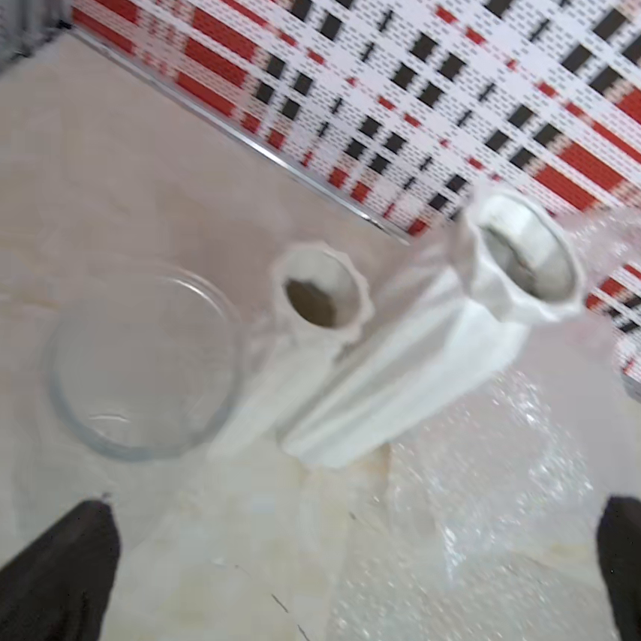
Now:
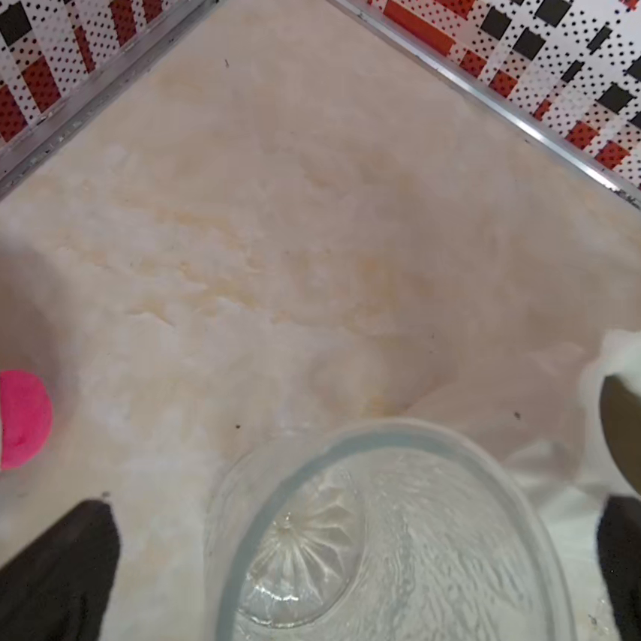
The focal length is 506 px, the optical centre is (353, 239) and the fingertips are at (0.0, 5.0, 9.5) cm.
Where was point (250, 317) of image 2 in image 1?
[55, 319]
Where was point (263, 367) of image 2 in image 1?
[70, 358]
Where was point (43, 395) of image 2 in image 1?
out of view
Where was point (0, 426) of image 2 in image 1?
out of view
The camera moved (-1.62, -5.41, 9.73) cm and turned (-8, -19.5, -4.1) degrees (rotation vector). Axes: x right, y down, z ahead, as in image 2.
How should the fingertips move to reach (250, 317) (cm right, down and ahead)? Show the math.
In image 1: (55, 319)
Lens distortion: small
With the camera's turn undone = (55, 319) rotated by (8, 19.5, 4.1) degrees = (255, 229)
Shift in y = 229 − 317 = -88 px
Pixels from centre = 229 − 239 = -10 px
Depth = (focal length × move down − pixels from centre × move ahead) / shift = (506 × (-5.41) − (-10) × 9.73) / (-88) = (-2737.46 − (-97.3)) / (-88) = -2640.16 / (-88) = 30.0 cm
Right of the camera ≈ -6.1 cm
Down from the camera ≈ 4.3 cm
Offset = (right, down, depth) − fingertips = (-6.1, 4.3, 30.0) − (0.0, 5.0, 9.5) = (-6.1, -0.7, 20.5) cm
Between the fingers? no
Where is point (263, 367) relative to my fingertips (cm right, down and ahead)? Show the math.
In image 1: (70, 358)
Lens distortion: small
With the camera's turn undone = (70, 358) rotated by (8, 19.5, 4.1) degrees = (265, 264)
Shift in y = 264 − 367 = -103 px
Pixels from centre = 264 − 239 = 25 px
Depth = (focal length × move down − pixels from centre × move ahead) / shift = (506 × (-5.41) − 25 × 9.73) / (-103) = (-2737.46 − 243.25) / (-103) = -2980.71 / (-103) = 28.9 cm
Right of the camera ≈ -5.1 cm
Down from the camera ≈ 6.8 cm
Offset = (right, down, depth) − fingertips = (-5.1, 6.8, 28.9) − (0.0, 5.0, 9.5) = (-5.1, 1.8, 19.4) cm
Between the fingers? no
